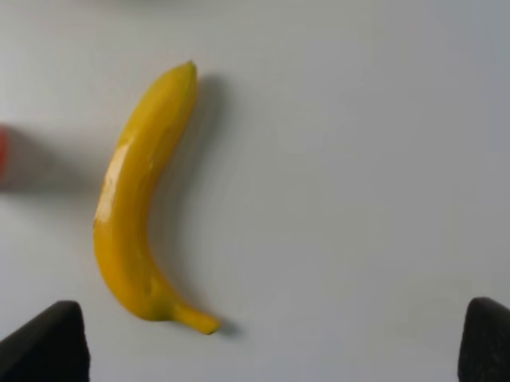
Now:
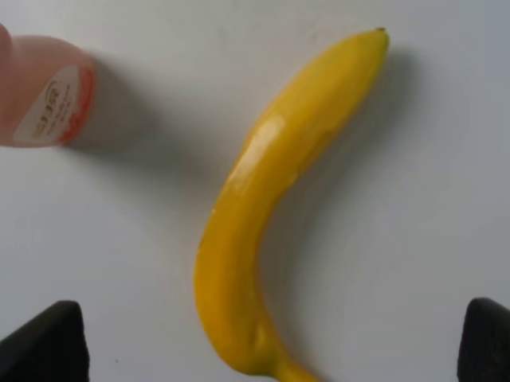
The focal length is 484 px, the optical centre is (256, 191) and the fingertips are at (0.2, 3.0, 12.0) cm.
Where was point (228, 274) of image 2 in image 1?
[117, 240]
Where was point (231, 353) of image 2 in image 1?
[134, 303]
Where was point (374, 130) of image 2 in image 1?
[209, 131]
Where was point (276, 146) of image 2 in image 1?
[133, 146]
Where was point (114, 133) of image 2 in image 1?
[26, 176]
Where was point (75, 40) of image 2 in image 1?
out of view
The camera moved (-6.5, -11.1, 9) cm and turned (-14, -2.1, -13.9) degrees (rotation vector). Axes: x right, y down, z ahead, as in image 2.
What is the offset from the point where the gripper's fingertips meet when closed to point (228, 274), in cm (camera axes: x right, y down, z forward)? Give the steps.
Same point in image 1: (117, 240)
Lens distortion: small
Corrected for the turn = (117, 240) rotated by (14, 2.1, 13.9) degrees = (141, 89)
Shift in y = 89 - 274 = -185 px
Pixels from centre = 89 - 191 = -102 px
Depth = (focal length × move down - pixels from centre × move ahead) / shift = (484 × (-11.1) - (-102) × 9) / (-185) = (-5372.4 - (-918)) / (-185) = -4454.4 / (-185) = 24.1 cm
Right of the camera = (x - centre x) × depth / focal length = (228 - 256) × 24.1 / 484 = -1.4 cm
Down from the camera = (y - centre y) × depth / focal length = (274 - 191) × 24.1 / 484 = 4.1 cm
From the fingertips = (right, down, depth) - fingertips = (-1.4, 4.1, 24.1) - (0.2, 3.0, 12.0) = (-1.6, 1.1, 12.1) cm
Between the fingers? no
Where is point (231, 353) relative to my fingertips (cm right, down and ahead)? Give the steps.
Same point in image 1: (134, 303)
Lens distortion: small
Corrected for the turn = (134, 303) rotated by (14, 2.1, 13.9) degrees = (146, 154)
Shift in y = 154 - 353 = -199 px
Pixels from centre = 154 - 191 = -37 px
Depth = (focal length × move down - pixels from centre × move ahead) / shift = (484 × (-11.1) - (-37) × 9) / (-199) = (-5372.4 - (-333)) / (-199) = -5039.4 / (-199) = 25.3 cm
Right of the camera = (x - centre x) × depth / focal length = (231 - 256) × 25.3 / 484 = -1.3 cm
Down from the camera = (y - centre y) × depth / focal length = (353 - 191) × 25.3 / 484 = 8.5 cm
From the fingertips = (right, down, depth) - fingertips = (-1.3, 8.5, 25.3) - (0.2, 3.0, 12.0) = (-1.5, 5.5, 13.3) cm
Between the fingers? no
